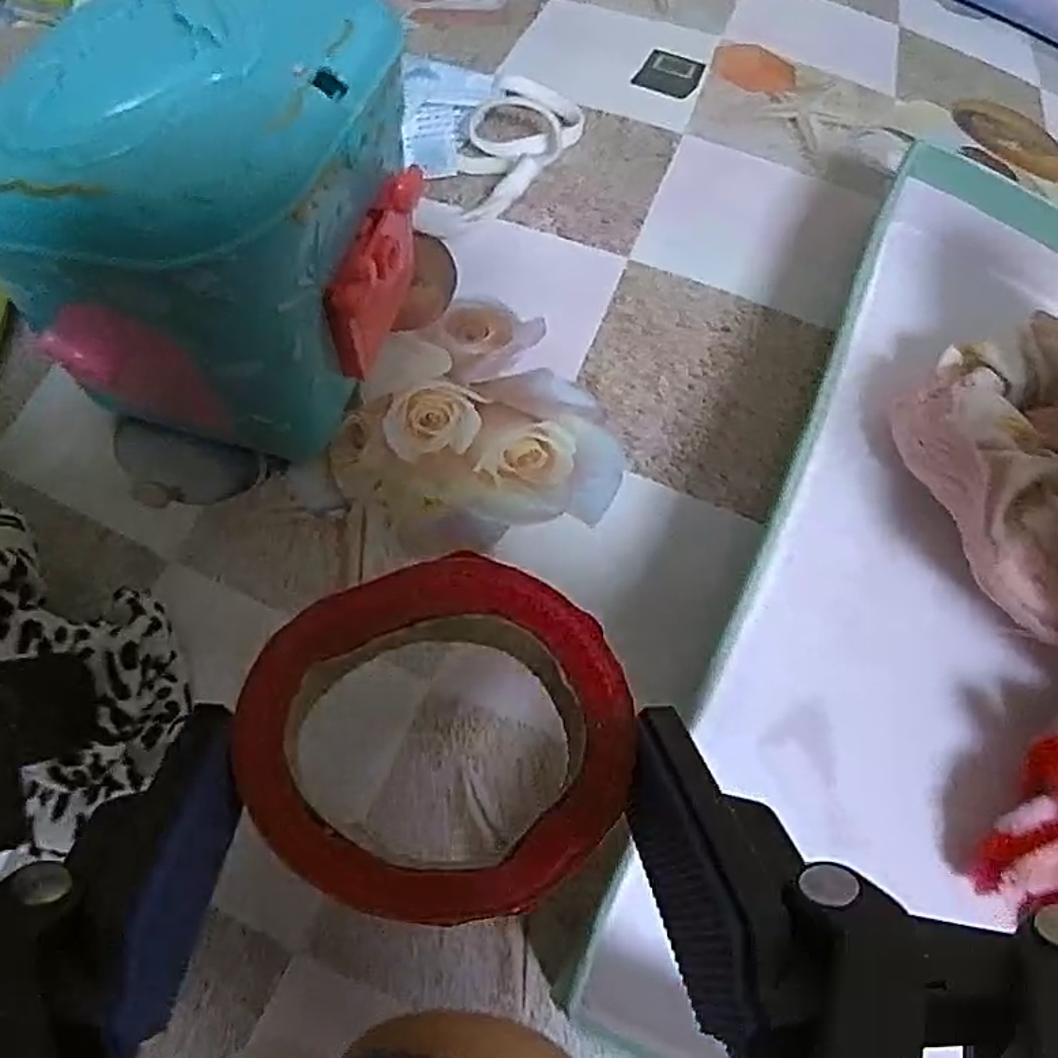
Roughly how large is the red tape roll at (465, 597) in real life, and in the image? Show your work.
Actual size ≈ 5.5 cm
Edge pixels: (252, 816), (625, 682)
Apparent size = √((625 - 252)² + (816 - 682)²) = 396 px
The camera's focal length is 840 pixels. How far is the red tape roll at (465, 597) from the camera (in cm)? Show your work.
Depth = focal length · actual size / apparent size = 840 · 5.5 / 396 = 11.7 cm
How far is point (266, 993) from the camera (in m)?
0.14
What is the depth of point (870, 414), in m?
0.18
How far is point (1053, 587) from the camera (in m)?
0.13
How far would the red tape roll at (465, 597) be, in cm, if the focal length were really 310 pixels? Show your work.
Depth = focal length · actual size / apparent size = 310 · 5.5 / 396 = 4.3 cm
